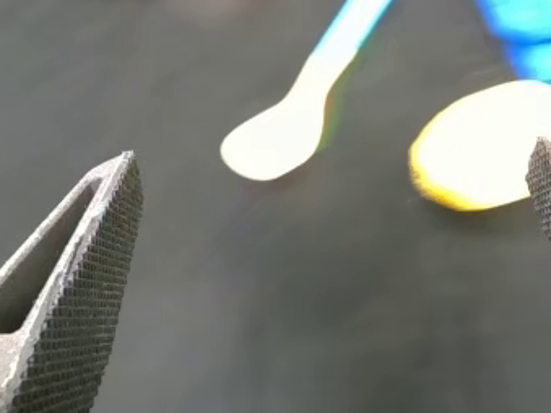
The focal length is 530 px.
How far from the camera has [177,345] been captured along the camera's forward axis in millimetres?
277

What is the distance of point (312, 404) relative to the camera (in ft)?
0.946

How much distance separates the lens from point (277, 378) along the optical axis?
0.941 feet

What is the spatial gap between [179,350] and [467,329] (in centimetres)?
18.1

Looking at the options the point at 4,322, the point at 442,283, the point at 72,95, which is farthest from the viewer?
the point at 442,283

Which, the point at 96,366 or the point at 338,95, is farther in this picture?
the point at 338,95

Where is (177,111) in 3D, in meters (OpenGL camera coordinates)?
(-0.059, 0.059, -0.322)

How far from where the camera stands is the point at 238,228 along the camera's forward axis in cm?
30.9

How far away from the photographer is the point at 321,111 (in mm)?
356

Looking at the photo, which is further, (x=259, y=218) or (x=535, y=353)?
(x=535, y=353)

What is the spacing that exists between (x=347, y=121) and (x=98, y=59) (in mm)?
165

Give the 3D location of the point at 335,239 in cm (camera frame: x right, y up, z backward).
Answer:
(3.8, -2.0, -32.6)

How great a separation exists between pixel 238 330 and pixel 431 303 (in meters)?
0.127

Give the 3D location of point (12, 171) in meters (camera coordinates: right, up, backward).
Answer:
(-0.139, 0.019, -0.280)

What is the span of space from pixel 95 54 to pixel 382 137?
7.72 inches

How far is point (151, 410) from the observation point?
0.262m

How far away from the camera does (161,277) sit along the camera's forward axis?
28.7cm

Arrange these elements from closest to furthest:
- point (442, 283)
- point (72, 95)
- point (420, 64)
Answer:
point (72, 95) → point (442, 283) → point (420, 64)

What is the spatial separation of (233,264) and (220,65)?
0.133 meters

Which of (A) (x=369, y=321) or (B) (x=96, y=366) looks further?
(A) (x=369, y=321)

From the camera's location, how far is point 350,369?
0.301 m

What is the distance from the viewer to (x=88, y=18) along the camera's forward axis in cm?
32.5

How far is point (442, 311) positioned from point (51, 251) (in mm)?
287
